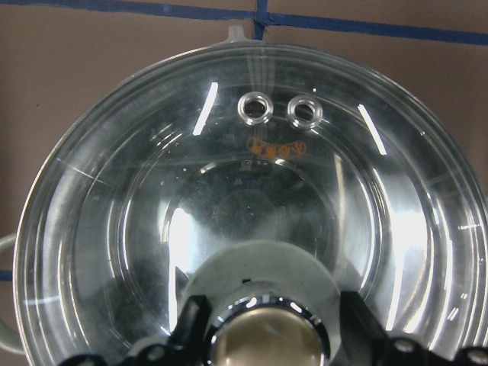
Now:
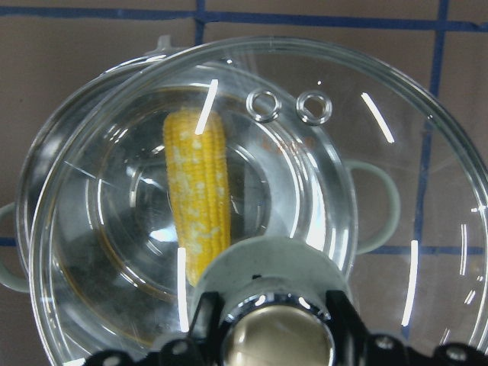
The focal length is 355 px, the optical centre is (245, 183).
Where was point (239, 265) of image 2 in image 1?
moved
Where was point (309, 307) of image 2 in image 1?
moved
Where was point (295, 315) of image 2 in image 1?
moved
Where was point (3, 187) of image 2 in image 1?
[6, 207]
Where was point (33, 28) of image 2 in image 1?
[61, 21]
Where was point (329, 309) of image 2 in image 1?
on the gripper
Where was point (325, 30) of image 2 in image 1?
[405, 42]
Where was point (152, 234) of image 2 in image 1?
hidden
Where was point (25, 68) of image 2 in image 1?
[48, 67]
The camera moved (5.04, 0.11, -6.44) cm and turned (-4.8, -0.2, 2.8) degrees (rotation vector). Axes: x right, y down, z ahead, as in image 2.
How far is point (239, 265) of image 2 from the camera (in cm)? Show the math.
Same point in image 1: it moved, so can't triangulate
Estimated depth ≈ 14.5 cm
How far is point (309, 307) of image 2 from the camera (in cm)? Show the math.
Same point in image 1: it moved, so can't triangulate
Estimated depth ≈ 12.5 cm
